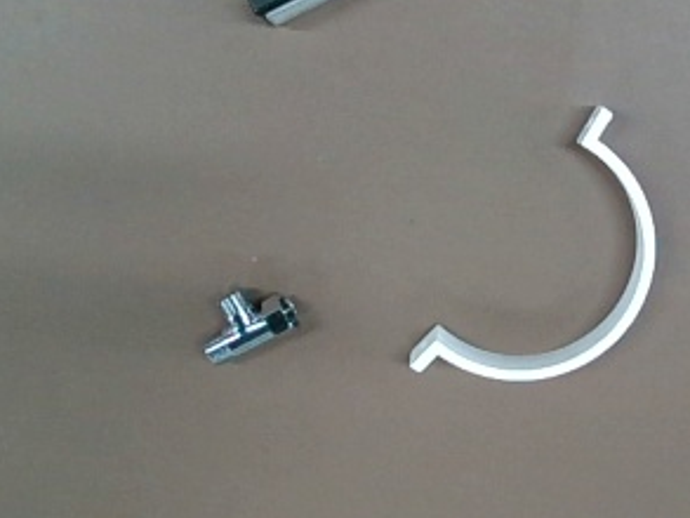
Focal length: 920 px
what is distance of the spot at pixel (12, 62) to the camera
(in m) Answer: 0.564
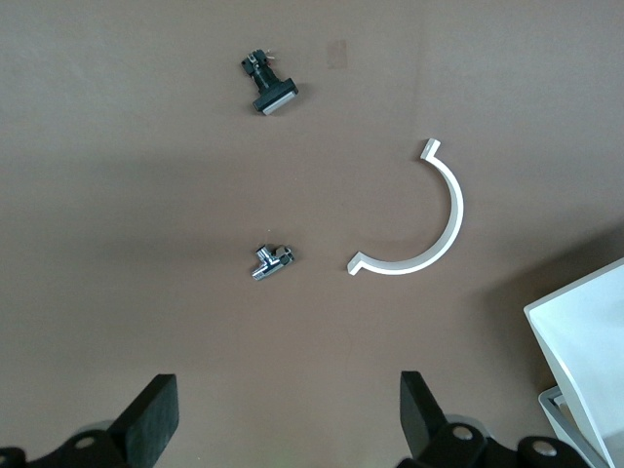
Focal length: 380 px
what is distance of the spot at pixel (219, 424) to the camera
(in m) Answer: 0.587
